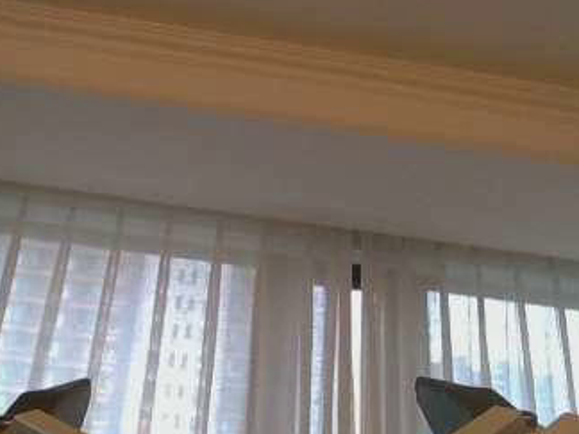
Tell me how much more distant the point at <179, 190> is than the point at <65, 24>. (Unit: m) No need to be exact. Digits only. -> 0.5
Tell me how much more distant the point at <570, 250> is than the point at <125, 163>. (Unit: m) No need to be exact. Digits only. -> 0.4
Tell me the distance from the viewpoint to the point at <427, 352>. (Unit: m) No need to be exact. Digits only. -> 2.7
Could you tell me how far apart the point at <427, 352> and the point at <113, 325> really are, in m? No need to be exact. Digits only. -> 1.2
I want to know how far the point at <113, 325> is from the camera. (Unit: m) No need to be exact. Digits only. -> 2.4
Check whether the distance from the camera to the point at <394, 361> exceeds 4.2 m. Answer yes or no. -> No.
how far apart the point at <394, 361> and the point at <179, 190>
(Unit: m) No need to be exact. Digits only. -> 1.0
